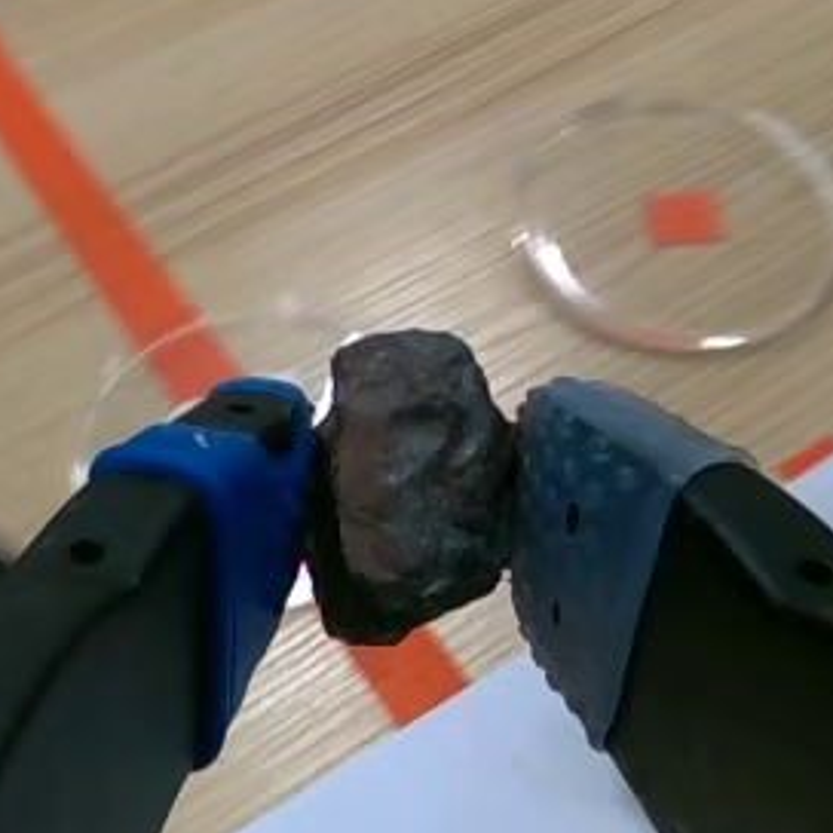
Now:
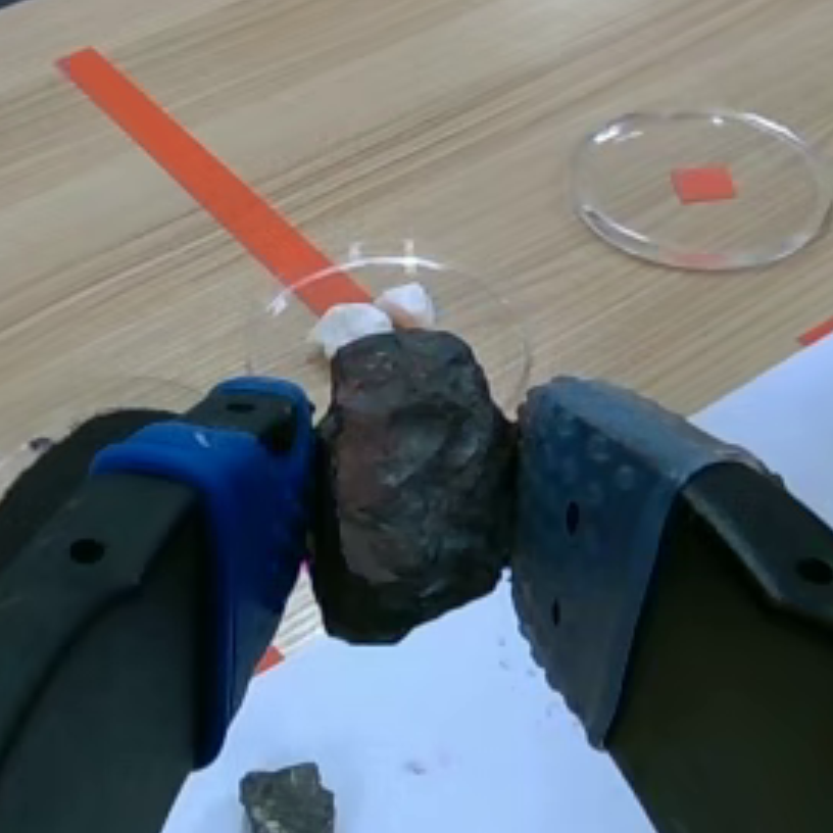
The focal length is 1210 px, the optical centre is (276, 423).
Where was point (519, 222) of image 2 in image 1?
[442, 263]
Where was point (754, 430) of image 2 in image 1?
hidden
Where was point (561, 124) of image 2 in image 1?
[513, 112]
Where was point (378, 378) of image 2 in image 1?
moved
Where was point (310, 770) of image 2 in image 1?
out of view
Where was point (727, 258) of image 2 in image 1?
[701, 336]
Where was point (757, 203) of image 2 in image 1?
[750, 252]
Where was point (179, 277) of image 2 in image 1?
[7, 327]
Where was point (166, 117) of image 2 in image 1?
[21, 79]
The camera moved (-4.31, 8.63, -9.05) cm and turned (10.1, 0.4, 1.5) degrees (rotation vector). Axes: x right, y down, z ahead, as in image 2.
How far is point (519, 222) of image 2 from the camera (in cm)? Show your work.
In image 1: (442, 263)
Lens distortion: small
With the camera's turn undone = (442, 263) rotated by (-10.1, -0.4, -1.5) degrees = (431, 473)
Disparity in y = 473 - 222 = 251 px
Pixels from centre = 473 - 423 = 50 px
Depth = (focal length × move down - pixels from centre × move ahead) / disparity = (1210 × 8.63 - 50 × (-9.05)) / 251 = (10442.3 - (-452.5)) / 251 = 10894.8 / 251 = 43.4 cm
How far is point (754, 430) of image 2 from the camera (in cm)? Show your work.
In image 1: hidden, so can't triangulate
Depth by eye ≈ 35.7 cm
